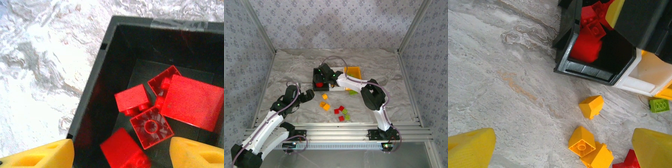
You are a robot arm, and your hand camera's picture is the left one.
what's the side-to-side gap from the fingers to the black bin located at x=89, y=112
Left by 2.9 centimeters.
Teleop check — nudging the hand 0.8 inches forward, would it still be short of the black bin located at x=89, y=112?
Yep.
